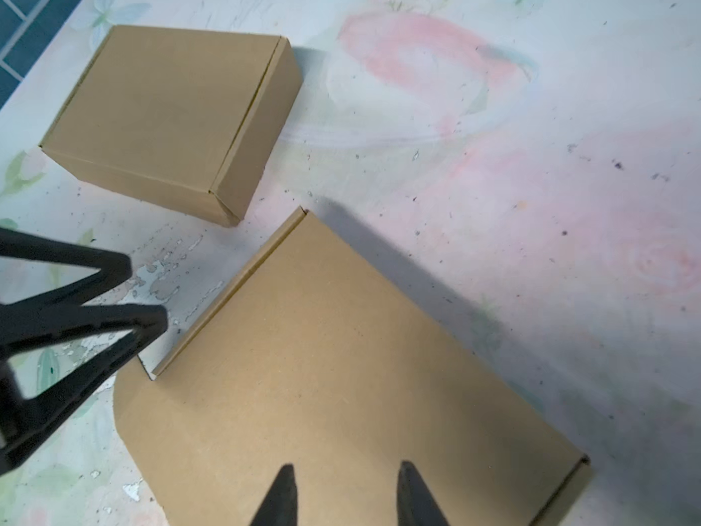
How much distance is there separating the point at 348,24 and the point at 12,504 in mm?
476

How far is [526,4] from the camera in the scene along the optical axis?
12.14 inches

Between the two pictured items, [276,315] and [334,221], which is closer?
[276,315]

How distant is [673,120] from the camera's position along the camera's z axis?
24.7 cm

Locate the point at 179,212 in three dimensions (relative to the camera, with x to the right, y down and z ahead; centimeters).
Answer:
(-15.5, -4.1, 30.5)

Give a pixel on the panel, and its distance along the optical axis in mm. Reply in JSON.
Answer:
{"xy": [348, 356], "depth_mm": 189}

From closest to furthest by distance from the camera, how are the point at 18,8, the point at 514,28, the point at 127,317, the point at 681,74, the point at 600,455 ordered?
the point at 127,317 → the point at 600,455 → the point at 681,74 → the point at 514,28 → the point at 18,8

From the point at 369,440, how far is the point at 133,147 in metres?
0.28

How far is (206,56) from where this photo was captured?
30.4 cm

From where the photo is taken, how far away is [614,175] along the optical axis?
0.792 feet

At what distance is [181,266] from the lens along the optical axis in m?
0.28

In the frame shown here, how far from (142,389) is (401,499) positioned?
0.19 meters

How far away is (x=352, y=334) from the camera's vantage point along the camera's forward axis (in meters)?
0.19

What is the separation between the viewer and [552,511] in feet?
0.49

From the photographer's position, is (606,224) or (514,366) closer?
(514,366)

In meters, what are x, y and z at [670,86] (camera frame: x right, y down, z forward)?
(0.227, -0.117, 0.257)

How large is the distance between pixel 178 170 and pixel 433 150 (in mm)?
200

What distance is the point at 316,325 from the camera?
199 mm
